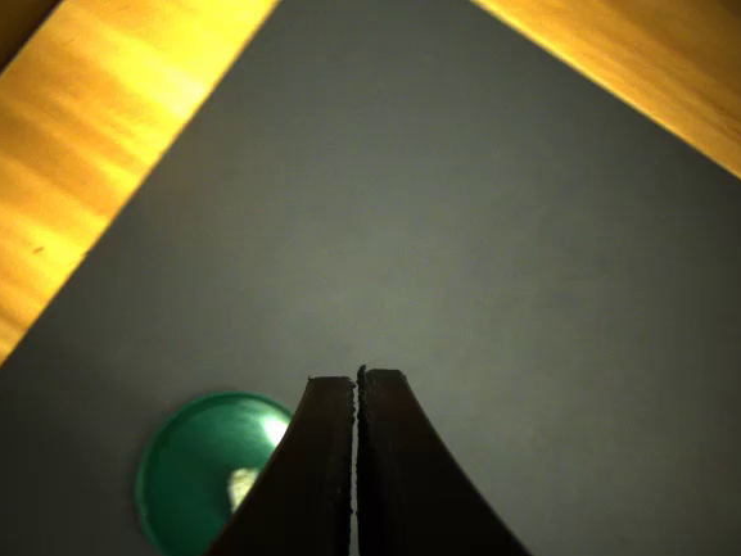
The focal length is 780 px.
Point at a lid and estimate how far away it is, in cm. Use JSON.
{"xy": [200, 469], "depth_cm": 30.6}
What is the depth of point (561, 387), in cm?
32.1
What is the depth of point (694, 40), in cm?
35.1
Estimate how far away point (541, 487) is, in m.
0.315
